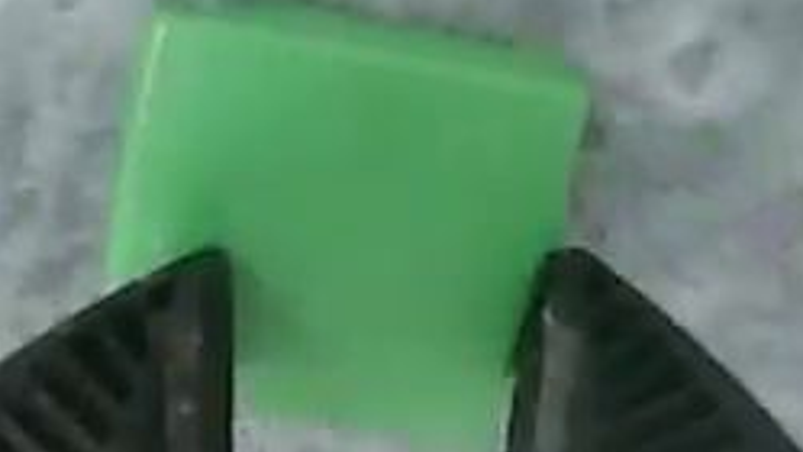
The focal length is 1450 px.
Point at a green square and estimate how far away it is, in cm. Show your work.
Pixel: (359, 179)
Endpoints: (118, 176), (539, 261)
Size in the image = √((539 − 118)² + (261 − 176)²) = 429 px
Physical size ≈ 3.5 cm
Depth = focal length × physical size ÷ size in the image = 1450 × 3.5 ÷ 429 = 11.8 cm
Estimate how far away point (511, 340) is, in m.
0.12
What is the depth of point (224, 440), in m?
0.12
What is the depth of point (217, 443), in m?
0.12
